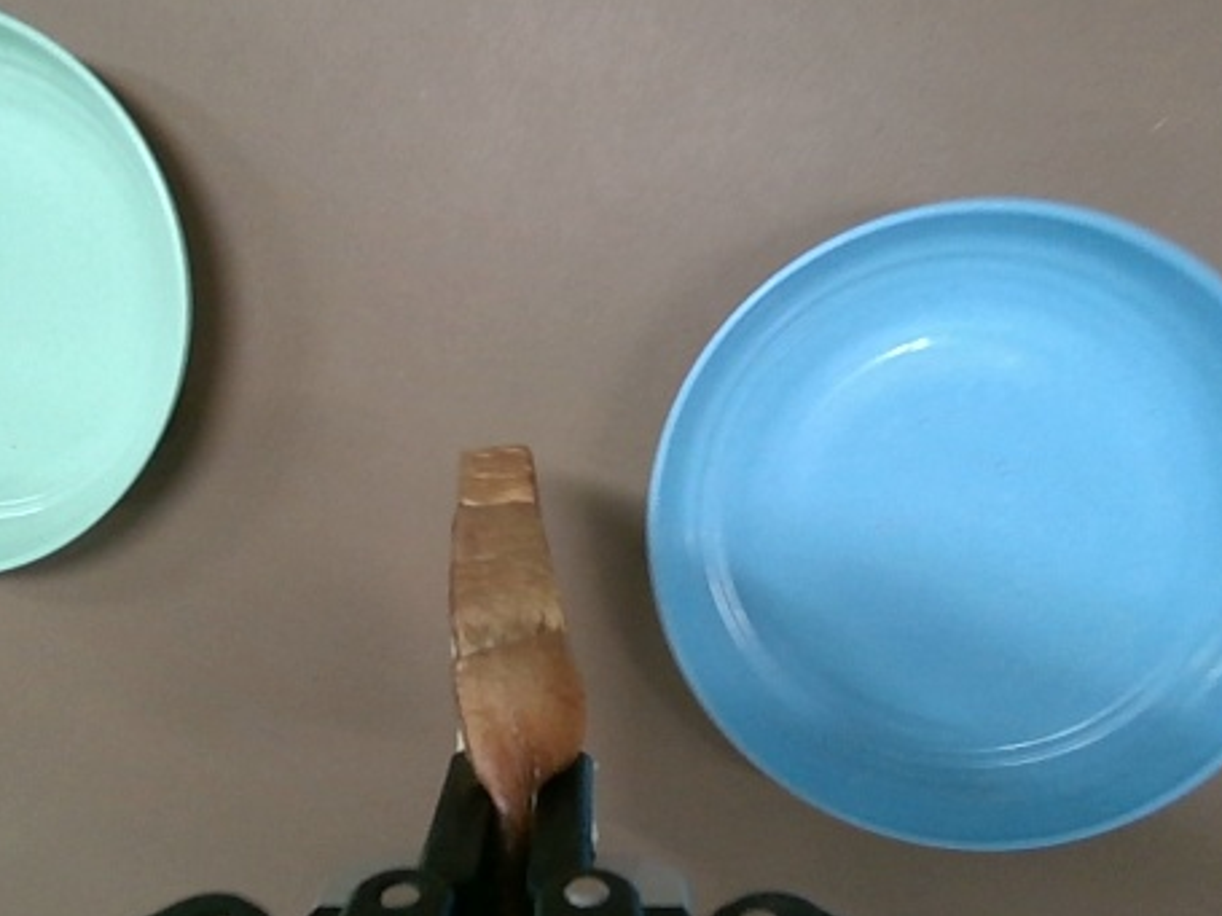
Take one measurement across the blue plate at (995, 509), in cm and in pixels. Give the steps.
Physical size ≈ 19.2 cm
Opposite edges: (892, 219), (1096, 830)
Size in pixels = √((1096 − 892)² + (830 − 219)²) = 644 px
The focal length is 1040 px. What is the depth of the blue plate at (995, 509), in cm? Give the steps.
Distance from the camera = focal length × physical size / size in pixels = 1040 × 19.2 / 644 = 31.0 cm
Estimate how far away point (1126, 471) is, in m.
0.315
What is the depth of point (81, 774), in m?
0.395
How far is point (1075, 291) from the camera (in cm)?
31.1
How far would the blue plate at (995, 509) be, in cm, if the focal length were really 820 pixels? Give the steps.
Distance from the camera = focal length × physical size / size in pixels = 820 × 19.2 / 644 = 24.4 cm
